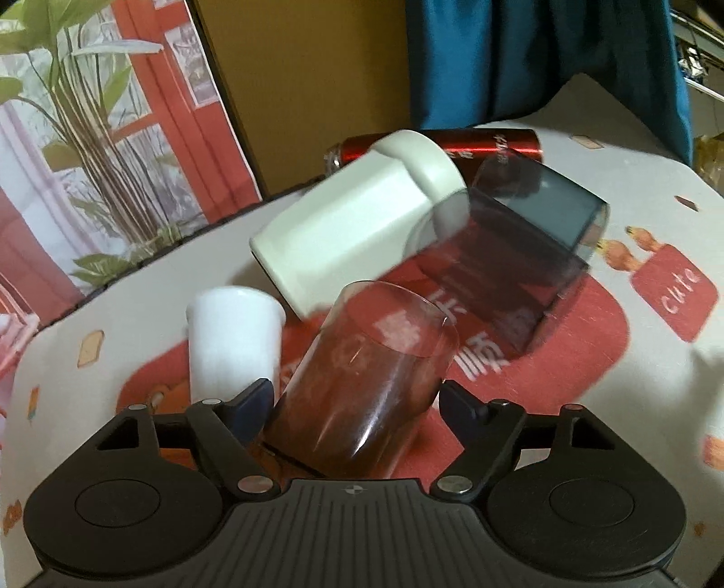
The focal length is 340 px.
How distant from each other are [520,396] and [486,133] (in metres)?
0.21

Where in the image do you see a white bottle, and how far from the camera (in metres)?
[358,222], 0.189 metres

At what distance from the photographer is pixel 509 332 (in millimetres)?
170

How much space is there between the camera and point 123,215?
1.416 ft

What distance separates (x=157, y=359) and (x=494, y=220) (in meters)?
0.26

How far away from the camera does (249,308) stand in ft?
0.59

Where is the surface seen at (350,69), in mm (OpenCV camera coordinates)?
(-6, -299, 354)

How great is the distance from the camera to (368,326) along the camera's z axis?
5.13 inches

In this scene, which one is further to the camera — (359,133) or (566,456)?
(359,133)

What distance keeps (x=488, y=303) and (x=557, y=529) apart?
5.63 inches

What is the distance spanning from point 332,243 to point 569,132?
40.0 cm

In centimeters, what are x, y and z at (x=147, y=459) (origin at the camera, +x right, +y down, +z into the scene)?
(-4.7, 3.5, 6.0)

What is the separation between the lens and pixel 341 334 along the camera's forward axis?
0.13m

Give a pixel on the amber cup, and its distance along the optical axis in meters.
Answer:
[367,376], 0.122 meters

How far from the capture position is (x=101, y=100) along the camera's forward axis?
303 millimetres

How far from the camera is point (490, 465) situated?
0.212ft

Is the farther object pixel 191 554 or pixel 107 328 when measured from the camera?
pixel 107 328

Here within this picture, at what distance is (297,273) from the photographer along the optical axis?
18.6cm

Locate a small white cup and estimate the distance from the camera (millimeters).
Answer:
[233, 339], 169 millimeters

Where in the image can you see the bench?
(656, 190)

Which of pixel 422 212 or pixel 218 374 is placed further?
pixel 422 212
